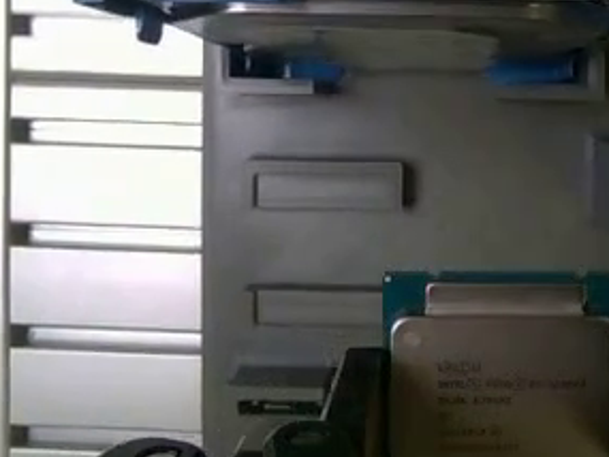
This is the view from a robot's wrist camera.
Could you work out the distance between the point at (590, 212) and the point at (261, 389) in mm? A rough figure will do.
132mm
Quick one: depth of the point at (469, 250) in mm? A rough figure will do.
306mm
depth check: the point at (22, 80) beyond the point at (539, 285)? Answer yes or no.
yes
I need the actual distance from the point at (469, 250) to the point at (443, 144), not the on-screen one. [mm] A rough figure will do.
40mm
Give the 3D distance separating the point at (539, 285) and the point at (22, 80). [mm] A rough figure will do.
249mm
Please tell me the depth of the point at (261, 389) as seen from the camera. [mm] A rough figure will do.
304mm
